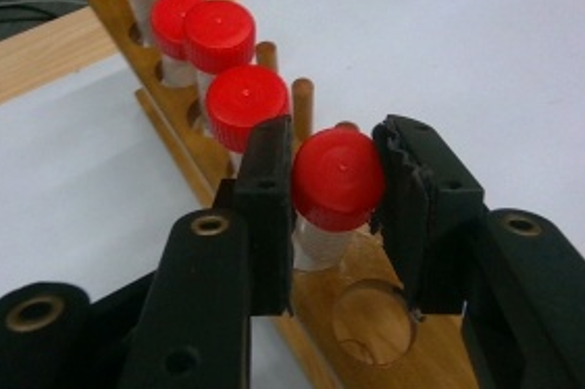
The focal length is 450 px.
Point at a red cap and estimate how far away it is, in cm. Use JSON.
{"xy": [336, 165], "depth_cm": 8.9}
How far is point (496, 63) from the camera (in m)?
0.29
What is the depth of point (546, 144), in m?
0.26
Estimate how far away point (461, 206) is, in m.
0.07
